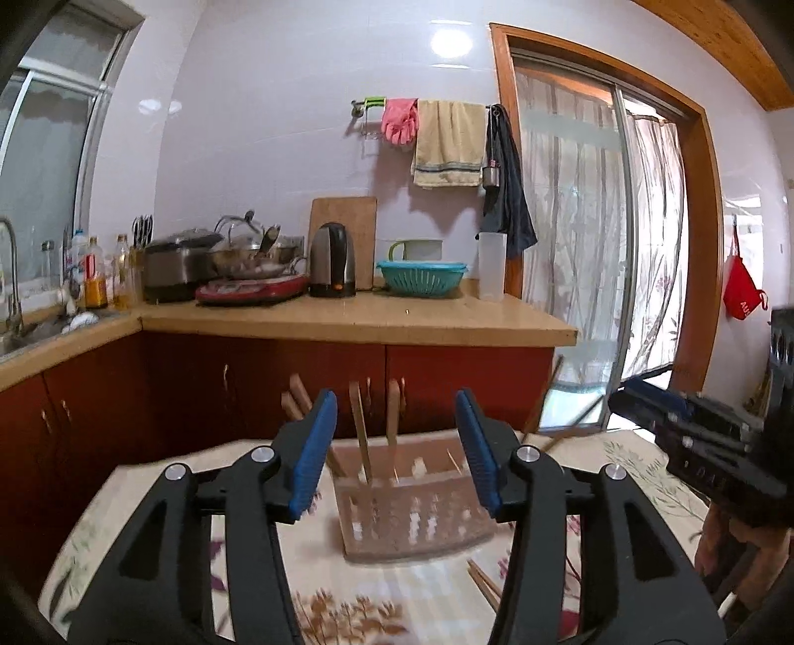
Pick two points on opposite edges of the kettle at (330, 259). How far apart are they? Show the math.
True span ≈ 14.0 cm
Opposite edges: (309, 259), (354, 259)
Span in pixels = 354 - 309 = 45 px
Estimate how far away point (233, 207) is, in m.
1.12
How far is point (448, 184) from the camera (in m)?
0.98
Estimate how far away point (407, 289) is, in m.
0.93
